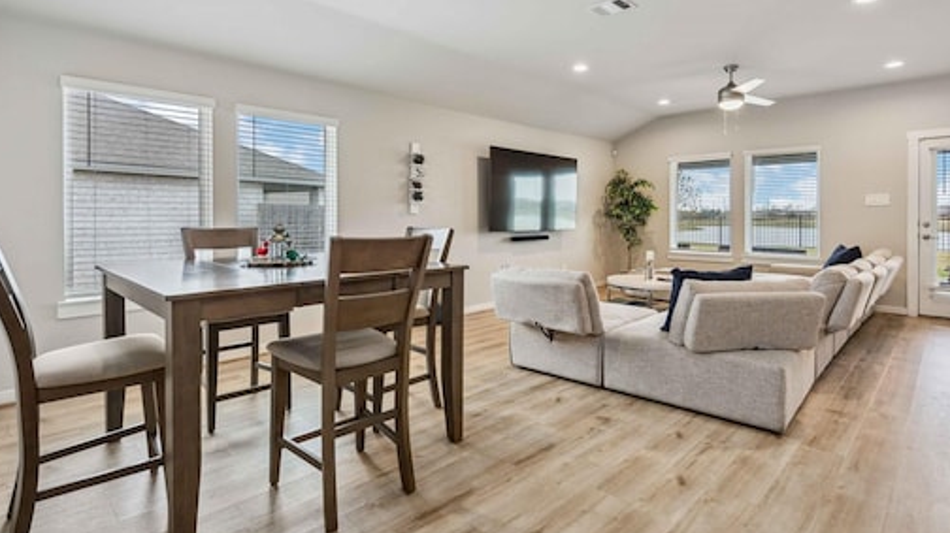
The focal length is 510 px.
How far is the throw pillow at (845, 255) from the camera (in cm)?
471.9
